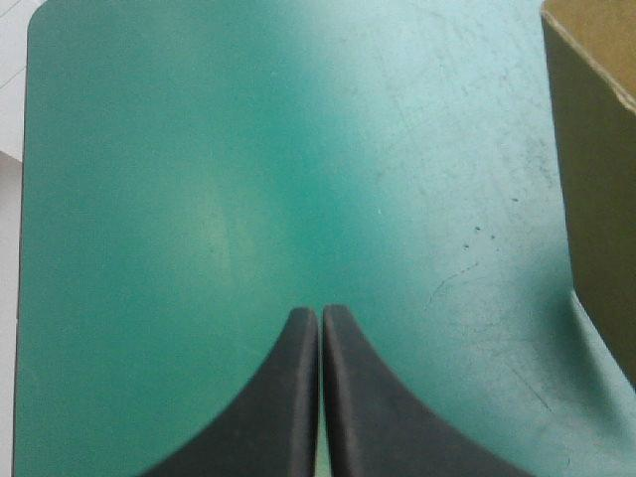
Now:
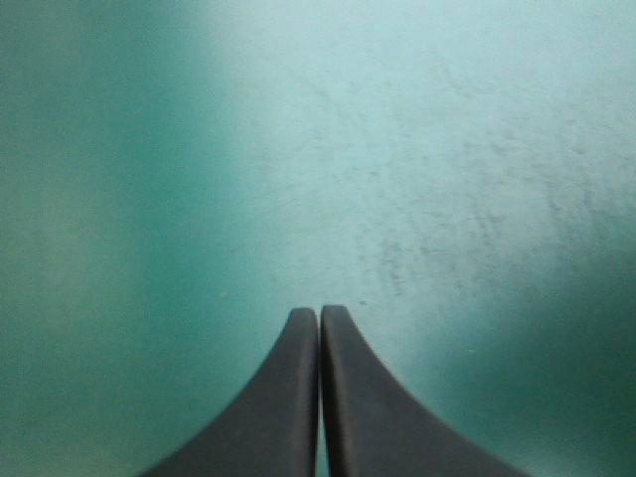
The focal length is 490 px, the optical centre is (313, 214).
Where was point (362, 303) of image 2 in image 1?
[513, 200]
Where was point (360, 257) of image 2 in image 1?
[504, 158]
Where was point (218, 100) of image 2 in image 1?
[338, 46]
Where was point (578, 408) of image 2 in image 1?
out of view
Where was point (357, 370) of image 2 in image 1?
on the gripper
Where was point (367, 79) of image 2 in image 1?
out of view
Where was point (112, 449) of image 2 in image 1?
hidden
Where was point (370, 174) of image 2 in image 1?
[500, 78]
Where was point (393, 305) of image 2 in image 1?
[547, 196]
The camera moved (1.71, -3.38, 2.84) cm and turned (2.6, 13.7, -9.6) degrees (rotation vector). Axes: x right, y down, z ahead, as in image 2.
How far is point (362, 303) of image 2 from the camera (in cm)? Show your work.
Match in image 1: (513, 200)
Lens distortion: small
Without the rotation = (513, 200) rotated by (-2.6, -13.7, 9.6) degrees = (385, 244)
Parallax in y = 244 - 303 = -59 px
Pixels from centre = 244 - 214 = 30 px
Depth = (focal length * move down - pixels from centre * move ahead) / parallax = (490 * (-3.38) - 30 * 2.84) / (-59) = (-1656.2 - 85.2) / (-59) = -1741.4 / (-59) = 29.5 cm
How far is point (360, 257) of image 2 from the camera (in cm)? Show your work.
Match in image 1: (504, 158)
Lens distortion: small
Without the rotation = (504, 158) rotated by (-2.6, -13.7, 9.6) degrees = (383, 204)
Parallax in y = 204 - 257 = -53 px
Pixels from centre = 204 - 214 = -10 px
Depth = (focal length * move down - pixels from centre * move ahead) / parallax = (490 * (-3.38) - (-10) * 2.84) / (-53) = (-1656.2 - (-28.4)) / (-53) = -1627.8 / (-53) = 30.7 cm
